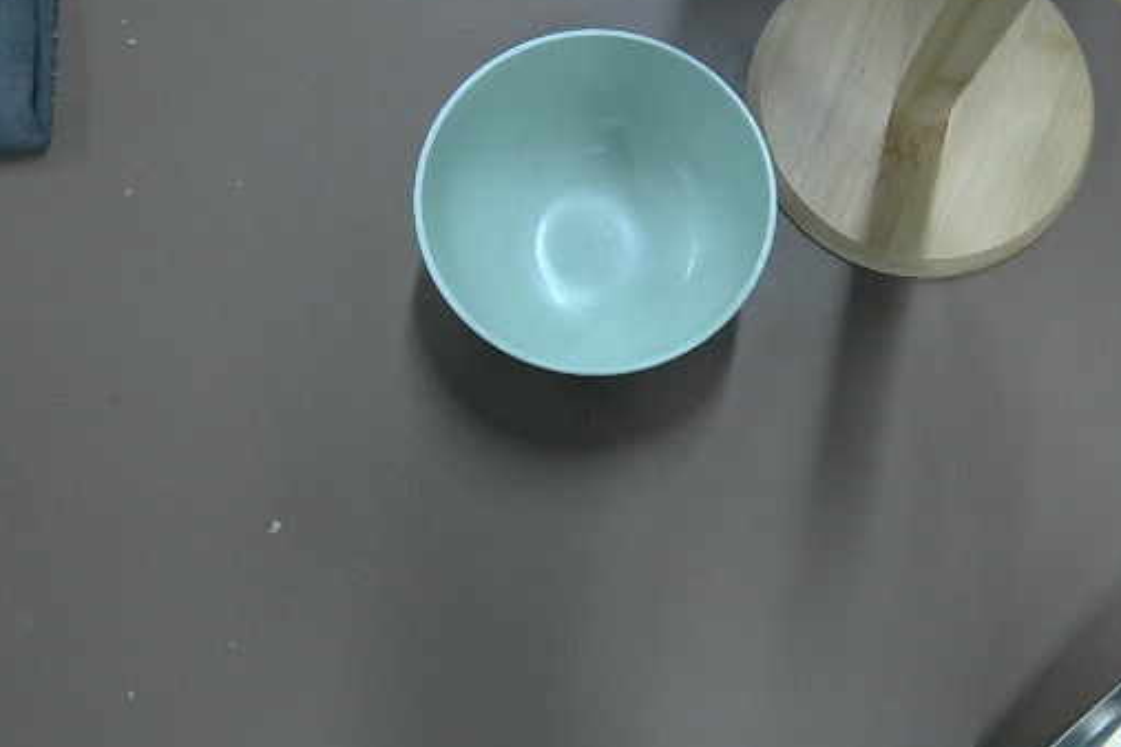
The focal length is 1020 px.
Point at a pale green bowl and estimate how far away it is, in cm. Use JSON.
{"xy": [595, 193], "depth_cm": 42.7}
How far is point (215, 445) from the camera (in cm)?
41.6
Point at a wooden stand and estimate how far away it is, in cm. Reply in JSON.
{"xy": [925, 104], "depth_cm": 41.3}
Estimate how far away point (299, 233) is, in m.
0.431
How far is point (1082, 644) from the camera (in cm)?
41.3
